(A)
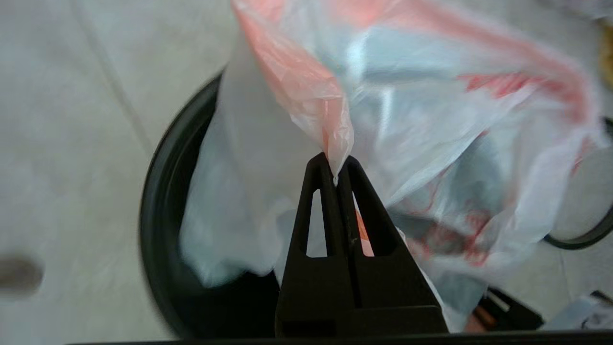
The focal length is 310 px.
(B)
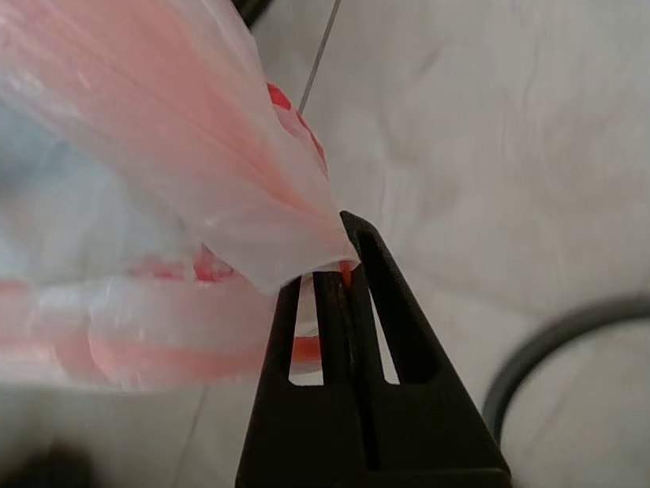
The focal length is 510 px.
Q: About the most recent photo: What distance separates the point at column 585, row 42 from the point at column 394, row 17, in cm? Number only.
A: 13
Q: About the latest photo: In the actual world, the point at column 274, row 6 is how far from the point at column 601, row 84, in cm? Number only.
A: 23
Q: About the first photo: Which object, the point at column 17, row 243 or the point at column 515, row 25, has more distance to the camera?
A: point at column 515, row 25
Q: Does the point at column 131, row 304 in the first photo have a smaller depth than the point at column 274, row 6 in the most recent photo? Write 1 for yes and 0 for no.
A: 0
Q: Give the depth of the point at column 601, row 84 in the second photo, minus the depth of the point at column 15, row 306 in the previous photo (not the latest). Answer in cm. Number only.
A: -7
